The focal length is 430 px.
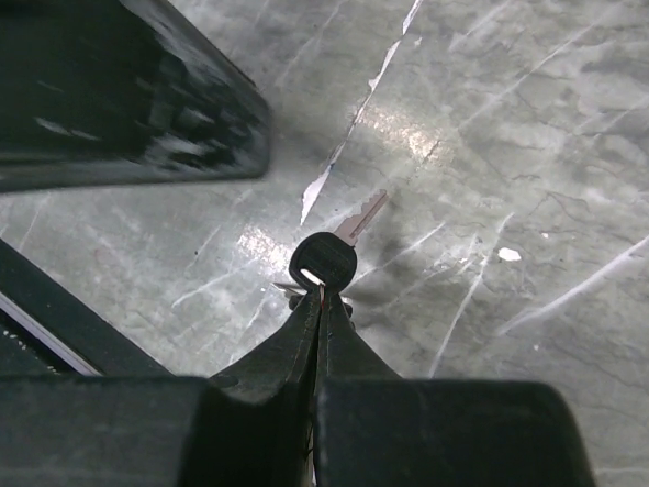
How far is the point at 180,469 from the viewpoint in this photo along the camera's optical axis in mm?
31

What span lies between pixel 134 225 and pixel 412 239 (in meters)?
0.144

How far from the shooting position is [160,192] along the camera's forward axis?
22.3 centimetres

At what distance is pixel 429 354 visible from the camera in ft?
0.593

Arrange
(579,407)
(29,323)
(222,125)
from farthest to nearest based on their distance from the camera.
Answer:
(29,323) > (579,407) > (222,125)

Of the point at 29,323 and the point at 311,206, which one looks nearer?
the point at 311,206

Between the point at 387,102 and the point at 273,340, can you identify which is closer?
the point at 273,340

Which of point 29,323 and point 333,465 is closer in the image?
point 333,465

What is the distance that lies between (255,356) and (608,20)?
17.7 centimetres

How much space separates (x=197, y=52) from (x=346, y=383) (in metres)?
0.053

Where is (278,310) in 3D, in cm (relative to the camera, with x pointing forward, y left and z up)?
(20.3, 2.1, -3.1)

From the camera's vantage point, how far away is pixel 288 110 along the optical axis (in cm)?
20.1

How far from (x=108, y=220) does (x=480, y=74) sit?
0.647 feet

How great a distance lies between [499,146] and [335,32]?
0.088 meters

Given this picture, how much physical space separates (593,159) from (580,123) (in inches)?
0.59

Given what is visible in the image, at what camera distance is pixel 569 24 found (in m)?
0.164

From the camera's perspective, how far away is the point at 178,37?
0.062 m

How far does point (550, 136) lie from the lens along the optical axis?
0.544ft

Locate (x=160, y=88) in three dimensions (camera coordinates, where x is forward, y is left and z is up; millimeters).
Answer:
(63, 24, 23)

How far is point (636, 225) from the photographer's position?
0.514ft

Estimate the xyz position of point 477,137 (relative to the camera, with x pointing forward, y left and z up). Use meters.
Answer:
(0.175, -0.062, 0.043)

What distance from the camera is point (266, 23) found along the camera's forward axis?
20.4 centimetres

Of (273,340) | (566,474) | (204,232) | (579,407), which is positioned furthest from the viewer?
(204,232)
